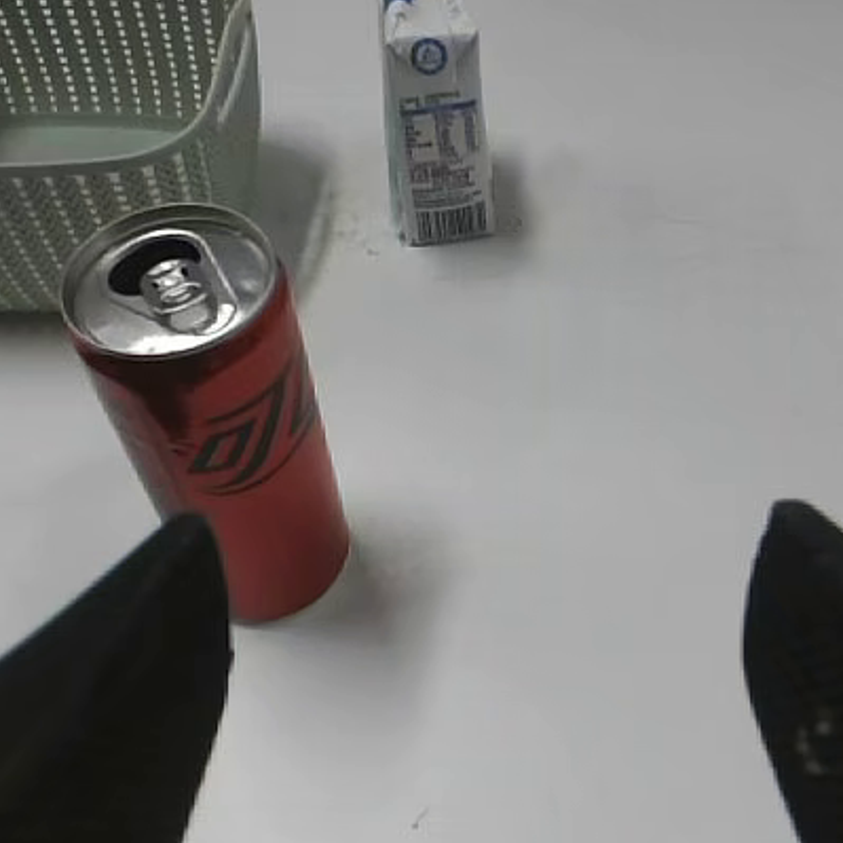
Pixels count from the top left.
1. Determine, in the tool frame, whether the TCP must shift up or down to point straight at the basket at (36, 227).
down
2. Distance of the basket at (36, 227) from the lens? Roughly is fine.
roughly 0.39 m
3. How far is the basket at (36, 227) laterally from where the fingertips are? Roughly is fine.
left: 0.16 m
